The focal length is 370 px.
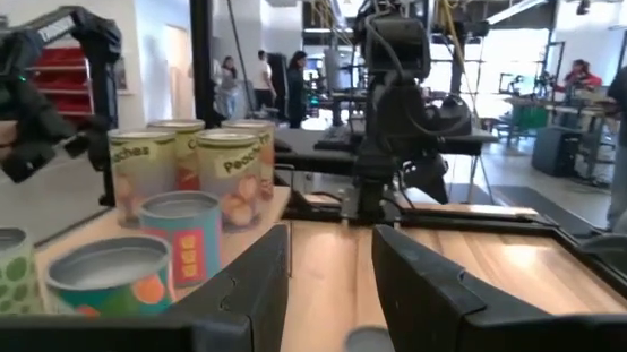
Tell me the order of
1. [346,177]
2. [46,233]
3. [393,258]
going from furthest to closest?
[46,233] → [346,177] → [393,258]

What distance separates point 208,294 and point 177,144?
40.3 cm

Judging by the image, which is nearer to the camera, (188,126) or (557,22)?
(188,126)

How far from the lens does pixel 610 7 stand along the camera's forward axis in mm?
5207

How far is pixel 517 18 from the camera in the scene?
5.57 metres

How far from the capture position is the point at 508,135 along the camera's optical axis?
18.908 ft

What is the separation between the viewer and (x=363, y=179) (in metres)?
0.79

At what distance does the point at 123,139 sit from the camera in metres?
0.35

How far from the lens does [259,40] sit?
533.9cm

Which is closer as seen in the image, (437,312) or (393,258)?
(437,312)

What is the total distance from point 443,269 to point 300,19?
225.94 inches

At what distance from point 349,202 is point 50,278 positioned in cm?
72.0

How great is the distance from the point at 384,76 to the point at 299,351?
0.37 m

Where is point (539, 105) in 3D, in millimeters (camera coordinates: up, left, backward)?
(1030, -3309, -5411)

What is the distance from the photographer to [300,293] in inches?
20.89

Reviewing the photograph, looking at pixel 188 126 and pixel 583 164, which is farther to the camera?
pixel 583 164

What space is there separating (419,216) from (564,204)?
147.13 inches

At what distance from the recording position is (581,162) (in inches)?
185.30

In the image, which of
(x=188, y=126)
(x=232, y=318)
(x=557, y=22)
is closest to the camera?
(x=232, y=318)

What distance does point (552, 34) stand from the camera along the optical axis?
17.833 ft

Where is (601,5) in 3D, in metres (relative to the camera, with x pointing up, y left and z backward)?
(2.420, -4.074, -5.240)

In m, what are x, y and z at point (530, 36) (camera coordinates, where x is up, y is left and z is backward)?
(2.078, -3.229, -5.489)

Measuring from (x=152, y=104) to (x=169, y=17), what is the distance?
1.27m
